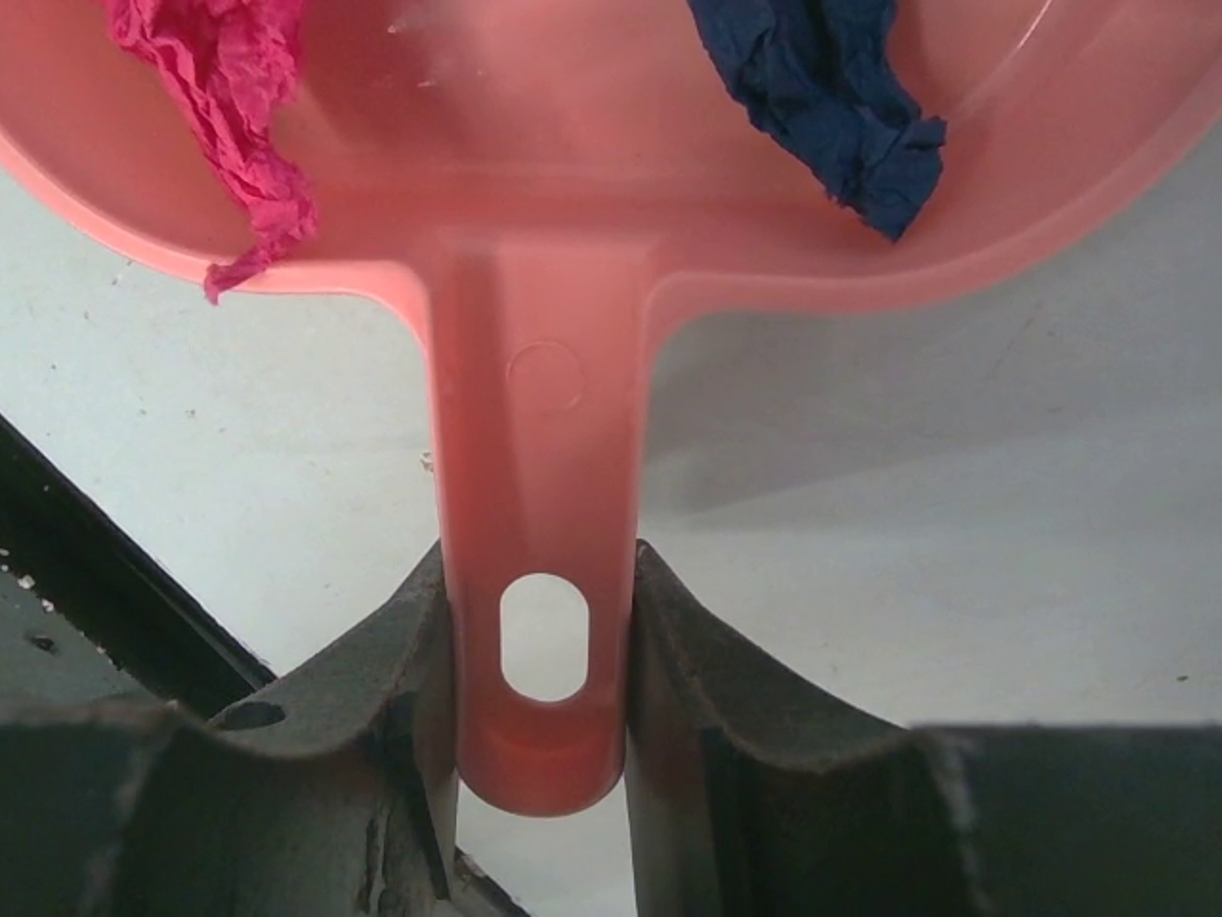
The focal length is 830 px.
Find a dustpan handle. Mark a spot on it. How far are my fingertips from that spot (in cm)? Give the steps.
Where the fingertips would meet: at (546, 552), depth ≈ 14.9 cm
Dustpan handle: at (533, 333), depth ≈ 9.7 cm
Forward = object depth - fingertip depth = 9.7 - 14.9 = -5.2 cm
Right of the fingertips ≈ -0.1 cm
Down from the fingertips ≈ -3.2 cm
Total distance = √(forward² + right² + down²) = √((-5.2)² + (-0.1)² + (-3.2)²) = 6.1 cm
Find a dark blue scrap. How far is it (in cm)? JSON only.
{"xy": [799, 48], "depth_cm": 9.7}
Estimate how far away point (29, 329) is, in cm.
14.4
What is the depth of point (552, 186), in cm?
11.3
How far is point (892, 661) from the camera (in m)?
0.177
